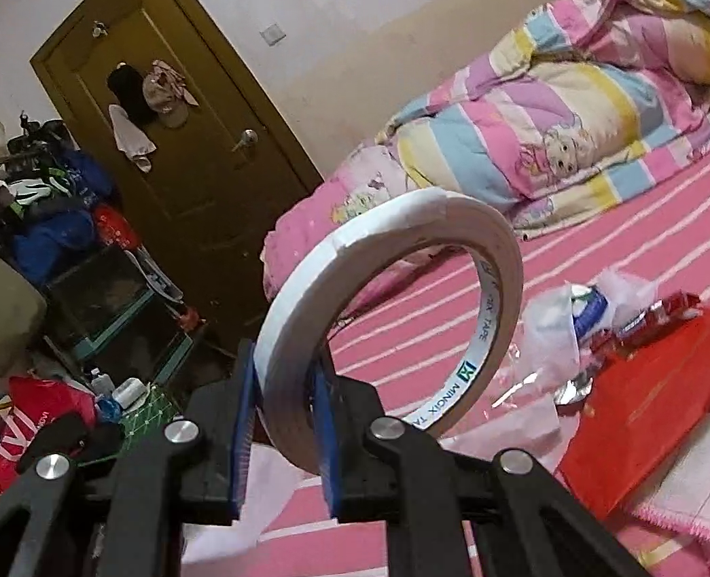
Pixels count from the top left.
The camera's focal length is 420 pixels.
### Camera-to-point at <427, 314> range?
0.6 m.

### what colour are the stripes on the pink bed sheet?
the stripes on the pink sheet are white.

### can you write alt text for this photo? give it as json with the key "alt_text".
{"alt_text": "a gripper holding a roll of tape above a bed with a striped sheet, with a colourful quilt and a door in the background"}

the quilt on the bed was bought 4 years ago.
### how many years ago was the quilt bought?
the quilt was bought 4 years ago.

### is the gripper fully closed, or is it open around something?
it's partly open, with its jaws closed around a roll of tape.

